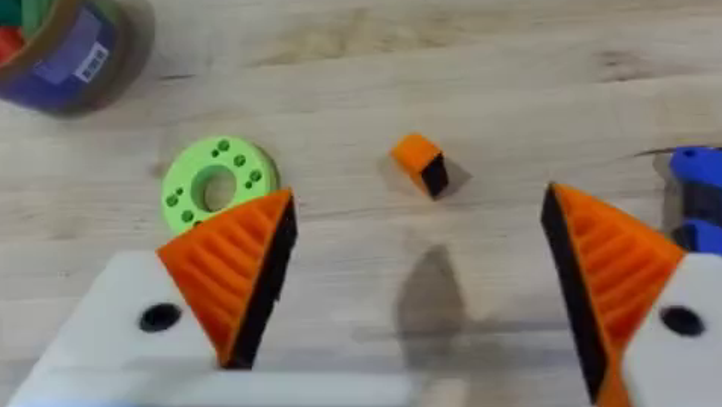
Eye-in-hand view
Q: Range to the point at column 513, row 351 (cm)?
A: The depth is 38.6 cm.
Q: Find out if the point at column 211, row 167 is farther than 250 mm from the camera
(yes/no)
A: yes
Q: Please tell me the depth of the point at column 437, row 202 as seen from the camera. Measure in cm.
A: About 41.9 cm.
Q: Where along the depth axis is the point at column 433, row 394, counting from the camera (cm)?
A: 39.3 cm.
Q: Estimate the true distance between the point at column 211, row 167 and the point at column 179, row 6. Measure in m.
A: Somewhere around 0.169 m.
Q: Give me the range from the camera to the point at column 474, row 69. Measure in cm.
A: The camera is 43.4 cm from the point at column 474, row 69.
